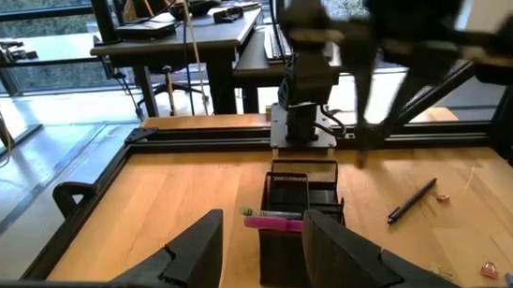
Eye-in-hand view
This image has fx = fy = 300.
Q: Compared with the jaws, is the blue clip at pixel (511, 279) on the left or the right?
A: Right.
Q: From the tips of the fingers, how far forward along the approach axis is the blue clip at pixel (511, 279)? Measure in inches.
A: 7.4 inches.
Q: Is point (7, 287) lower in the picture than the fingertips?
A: Yes.
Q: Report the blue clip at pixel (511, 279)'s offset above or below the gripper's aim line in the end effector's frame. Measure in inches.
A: 7.1 inches down.
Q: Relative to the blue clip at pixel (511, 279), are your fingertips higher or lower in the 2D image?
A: Higher.
